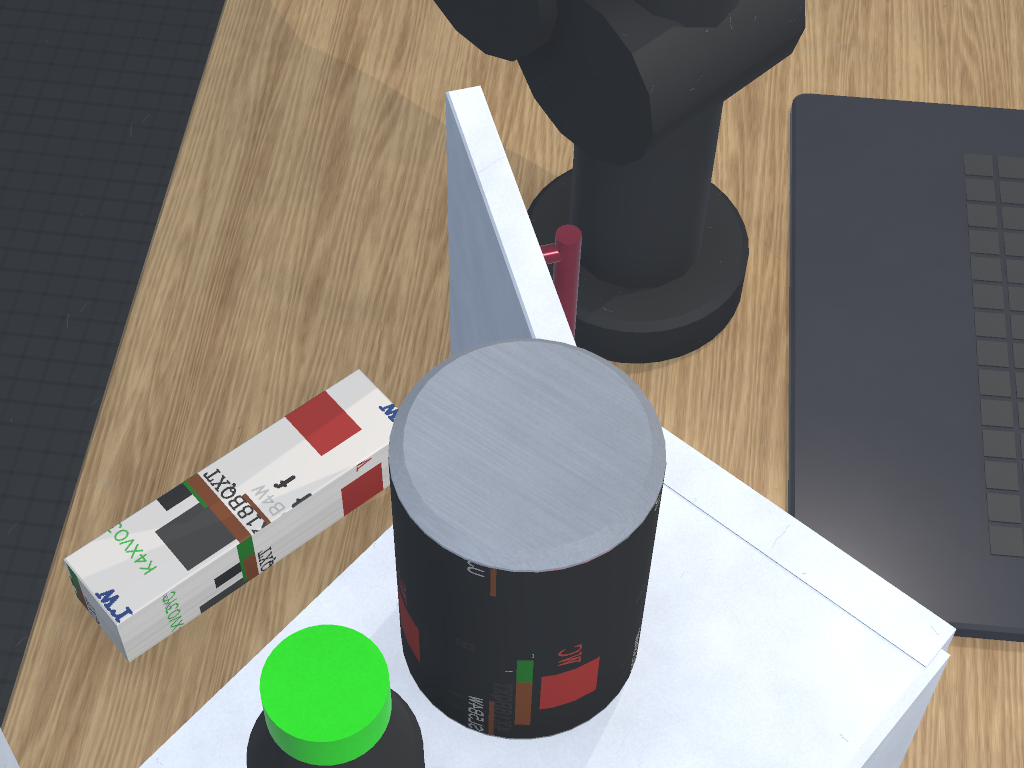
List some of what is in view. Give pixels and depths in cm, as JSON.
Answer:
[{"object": "can", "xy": [524, 533], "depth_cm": 47.1}]

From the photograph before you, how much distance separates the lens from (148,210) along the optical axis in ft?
6.19

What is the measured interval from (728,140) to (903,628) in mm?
531

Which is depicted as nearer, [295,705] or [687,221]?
[295,705]

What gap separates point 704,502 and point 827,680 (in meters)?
0.07

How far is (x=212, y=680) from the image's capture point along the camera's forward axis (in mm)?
861

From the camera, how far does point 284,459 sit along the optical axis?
0.89m

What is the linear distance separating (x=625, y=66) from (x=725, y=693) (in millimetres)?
330

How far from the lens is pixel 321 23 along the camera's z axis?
111.5cm

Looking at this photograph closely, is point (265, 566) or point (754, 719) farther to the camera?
point (265, 566)

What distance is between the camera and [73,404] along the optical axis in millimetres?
1746

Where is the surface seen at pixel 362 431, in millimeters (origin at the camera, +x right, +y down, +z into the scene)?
(-73, 23, 897)

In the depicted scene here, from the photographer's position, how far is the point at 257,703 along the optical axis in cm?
56.2

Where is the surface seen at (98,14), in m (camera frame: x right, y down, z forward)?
(-0.461, -0.412, 2.053)

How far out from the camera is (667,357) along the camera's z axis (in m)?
0.97

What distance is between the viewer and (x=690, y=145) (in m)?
0.88

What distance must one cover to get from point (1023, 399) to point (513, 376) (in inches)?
20.43

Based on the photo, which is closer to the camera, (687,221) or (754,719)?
(754,719)
